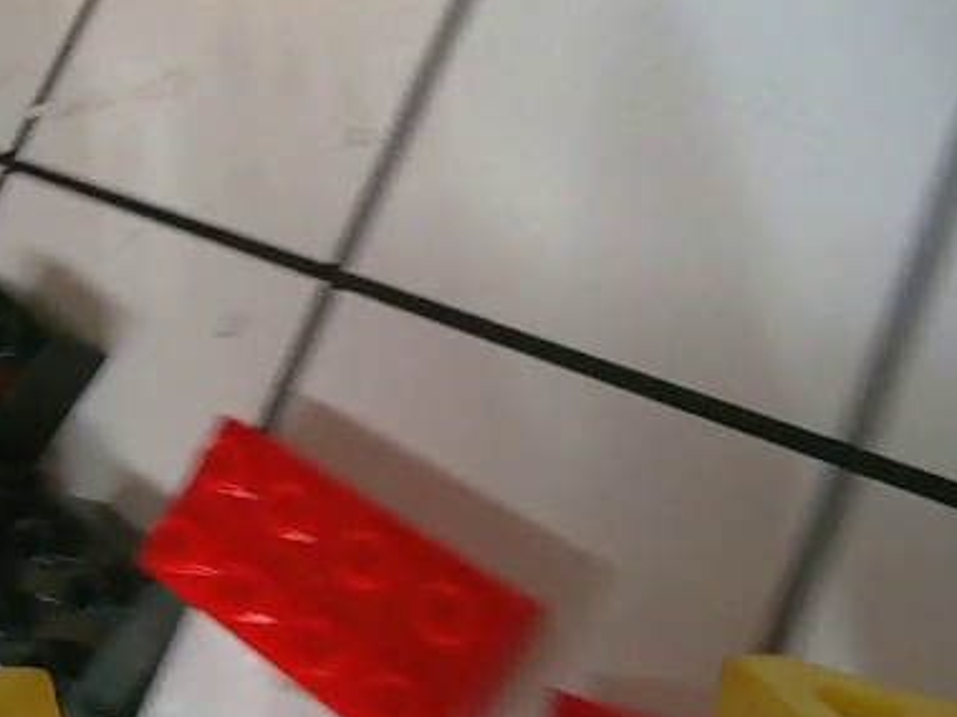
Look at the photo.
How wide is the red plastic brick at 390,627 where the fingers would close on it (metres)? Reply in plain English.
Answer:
I'd estimate 0.030 m.
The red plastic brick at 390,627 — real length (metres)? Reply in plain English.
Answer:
around 0.063 m
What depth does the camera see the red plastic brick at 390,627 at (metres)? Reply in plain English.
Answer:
Depth: 0.156 m.
